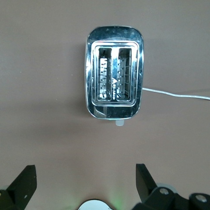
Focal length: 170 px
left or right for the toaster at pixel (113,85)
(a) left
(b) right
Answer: b
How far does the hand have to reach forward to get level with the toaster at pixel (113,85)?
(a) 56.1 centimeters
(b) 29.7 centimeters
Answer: b
